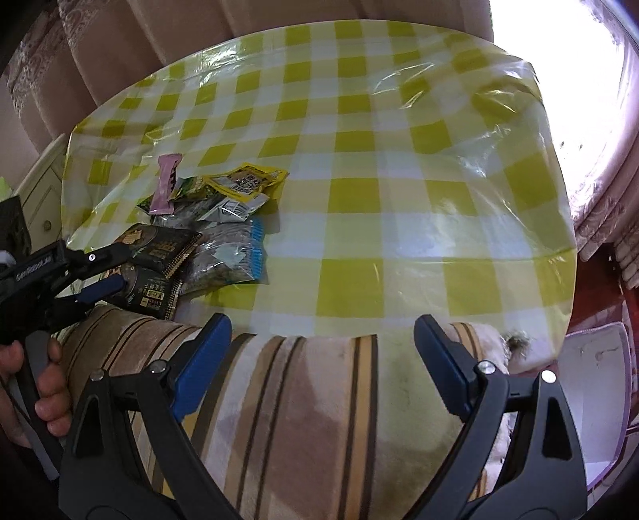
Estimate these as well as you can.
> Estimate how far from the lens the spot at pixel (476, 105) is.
22.3 cm
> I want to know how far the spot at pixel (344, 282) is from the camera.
20.6 cm
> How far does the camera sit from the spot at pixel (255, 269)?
21.2 cm
